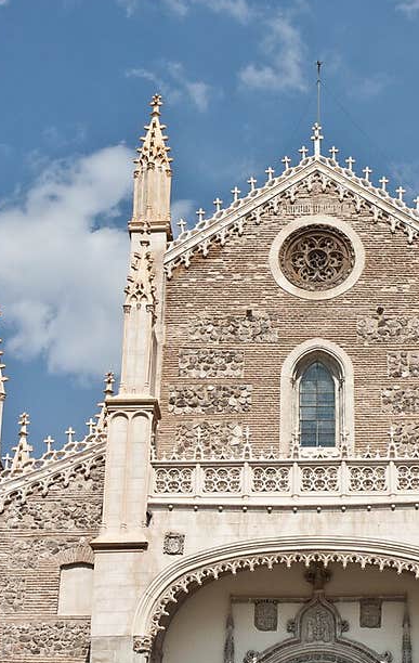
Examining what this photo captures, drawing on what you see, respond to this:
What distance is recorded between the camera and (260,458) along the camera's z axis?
32018 mm

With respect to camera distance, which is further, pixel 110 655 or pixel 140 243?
pixel 140 243

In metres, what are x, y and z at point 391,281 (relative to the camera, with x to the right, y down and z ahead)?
(4.04, -1.11, 35.71)

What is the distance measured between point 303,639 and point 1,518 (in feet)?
22.8

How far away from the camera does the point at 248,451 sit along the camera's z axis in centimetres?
3372

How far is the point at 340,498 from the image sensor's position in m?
31.4

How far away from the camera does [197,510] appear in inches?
1250

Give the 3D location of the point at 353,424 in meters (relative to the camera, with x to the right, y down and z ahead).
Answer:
(3.07, 1.97, 34.37)

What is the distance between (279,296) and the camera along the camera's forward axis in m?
35.8

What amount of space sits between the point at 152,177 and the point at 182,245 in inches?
80.0

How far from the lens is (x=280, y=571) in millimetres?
32785

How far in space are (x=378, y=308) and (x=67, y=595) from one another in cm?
905

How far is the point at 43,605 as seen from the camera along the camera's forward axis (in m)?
33.6

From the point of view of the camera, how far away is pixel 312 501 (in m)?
31.4

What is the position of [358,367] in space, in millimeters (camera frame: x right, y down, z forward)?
(3235, 789, 34875)

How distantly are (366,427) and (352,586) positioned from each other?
11.5 ft

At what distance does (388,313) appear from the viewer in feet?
116

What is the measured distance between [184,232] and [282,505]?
798cm

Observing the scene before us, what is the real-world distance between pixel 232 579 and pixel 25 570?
441 cm
